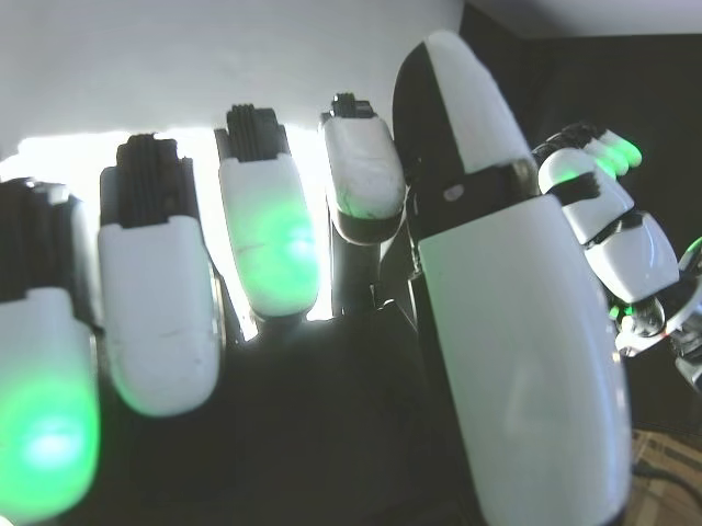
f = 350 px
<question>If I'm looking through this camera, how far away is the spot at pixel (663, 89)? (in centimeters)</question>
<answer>Around 56.4 cm.</answer>
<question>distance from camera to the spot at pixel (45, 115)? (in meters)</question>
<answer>Around 0.267 m.</answer>
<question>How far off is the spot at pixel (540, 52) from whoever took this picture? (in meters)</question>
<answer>Around 0.649 m.</answer>
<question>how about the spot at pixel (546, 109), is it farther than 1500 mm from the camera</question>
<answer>No.</answer>
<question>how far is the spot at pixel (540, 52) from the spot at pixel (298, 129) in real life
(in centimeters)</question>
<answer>Around 54.7 cm.</answer>
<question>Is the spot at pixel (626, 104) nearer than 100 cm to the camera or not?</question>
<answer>Yes.</answer>
